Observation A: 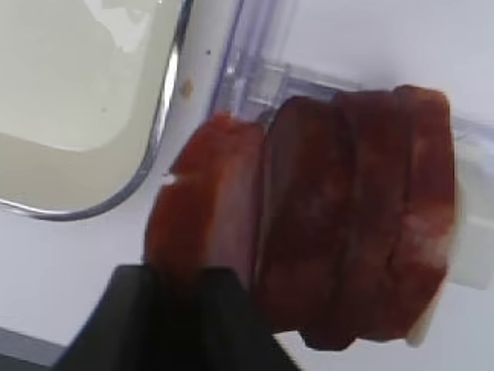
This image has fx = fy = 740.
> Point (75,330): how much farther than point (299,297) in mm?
75 mm
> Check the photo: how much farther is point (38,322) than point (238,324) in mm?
149 mm
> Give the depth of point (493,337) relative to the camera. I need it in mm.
240 mm
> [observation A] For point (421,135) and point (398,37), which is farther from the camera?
point (398,37)
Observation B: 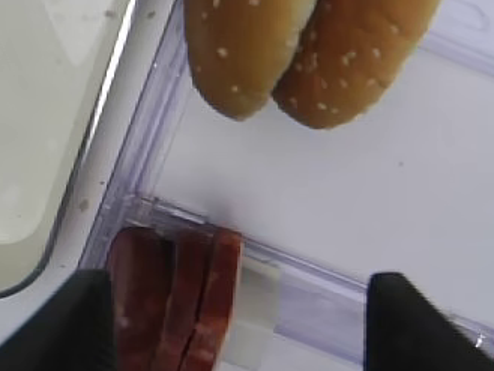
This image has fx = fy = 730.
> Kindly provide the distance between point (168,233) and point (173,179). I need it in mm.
26 mm
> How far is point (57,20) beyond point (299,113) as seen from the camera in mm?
54 mm
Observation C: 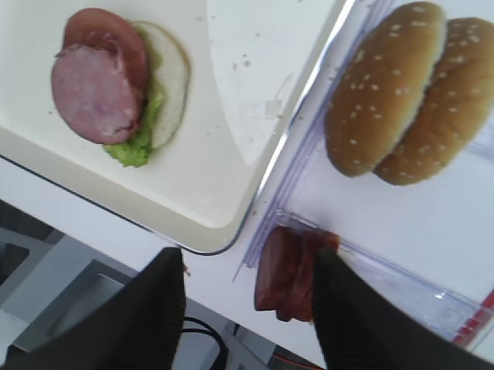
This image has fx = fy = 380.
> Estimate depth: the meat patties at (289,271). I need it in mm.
235 mm
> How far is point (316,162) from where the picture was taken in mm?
266 mm
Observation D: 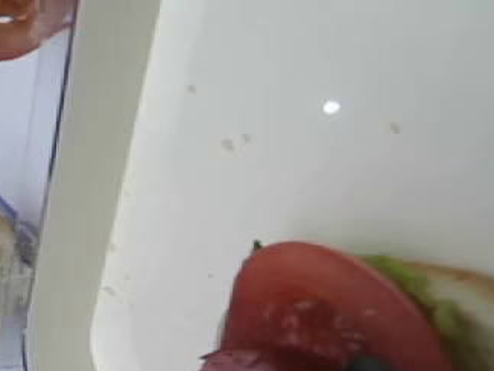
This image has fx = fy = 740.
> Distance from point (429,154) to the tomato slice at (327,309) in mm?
43 mm
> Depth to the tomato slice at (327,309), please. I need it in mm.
155 mm
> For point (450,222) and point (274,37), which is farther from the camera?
point (274,37)
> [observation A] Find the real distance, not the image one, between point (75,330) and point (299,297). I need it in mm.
104 mm
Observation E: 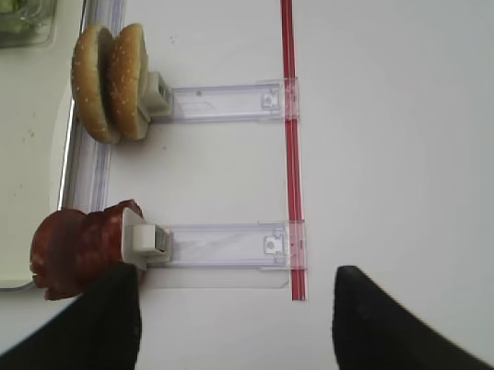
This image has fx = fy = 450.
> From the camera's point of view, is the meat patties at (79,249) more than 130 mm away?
yep
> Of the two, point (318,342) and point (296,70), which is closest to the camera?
point (318,342)
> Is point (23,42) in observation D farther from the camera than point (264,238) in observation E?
nope
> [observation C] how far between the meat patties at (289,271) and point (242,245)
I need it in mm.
71 mm
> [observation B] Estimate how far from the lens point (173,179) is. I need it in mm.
282 mm
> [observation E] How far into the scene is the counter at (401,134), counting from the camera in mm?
374 mm
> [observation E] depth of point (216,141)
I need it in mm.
385 mm
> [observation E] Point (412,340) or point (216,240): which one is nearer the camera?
point (412,340)
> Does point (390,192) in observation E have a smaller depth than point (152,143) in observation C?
nope
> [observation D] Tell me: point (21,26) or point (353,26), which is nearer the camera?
point (353,26)
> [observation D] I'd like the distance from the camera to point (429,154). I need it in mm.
170 mm
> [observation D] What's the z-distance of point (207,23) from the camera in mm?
213 mm
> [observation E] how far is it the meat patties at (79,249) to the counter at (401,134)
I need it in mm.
265 mm
